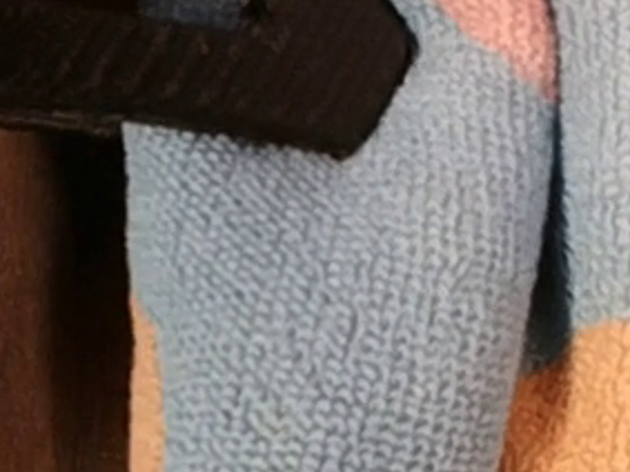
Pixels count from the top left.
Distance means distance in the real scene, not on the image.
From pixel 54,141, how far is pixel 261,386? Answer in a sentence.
The distance is about 8.9 centimeters.
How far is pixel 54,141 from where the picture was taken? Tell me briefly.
Estimated at 13.9 centimeters.
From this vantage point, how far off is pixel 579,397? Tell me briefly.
About 7.6 centimeters from the camera.
